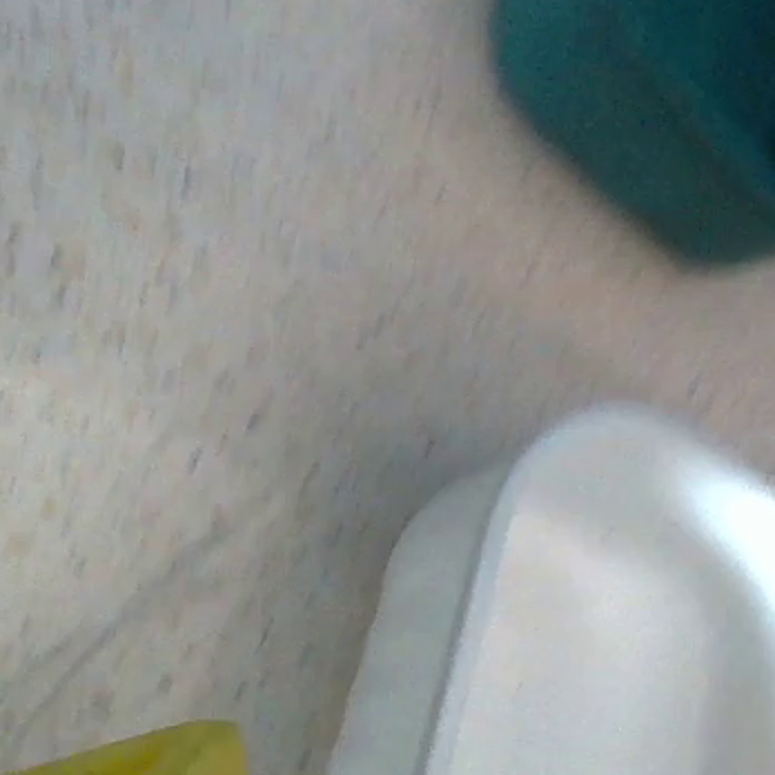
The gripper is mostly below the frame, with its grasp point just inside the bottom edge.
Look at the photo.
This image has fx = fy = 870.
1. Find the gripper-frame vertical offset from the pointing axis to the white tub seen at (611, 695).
The gripper's vertical error to the white tub seen at (611, 695), expressed in its own frame, is 128 mm down.
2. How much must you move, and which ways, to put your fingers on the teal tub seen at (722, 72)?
Should be 88 mm to the right, 49 mm up and 336 mm forward.
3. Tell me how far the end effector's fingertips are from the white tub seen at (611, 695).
200 mm.
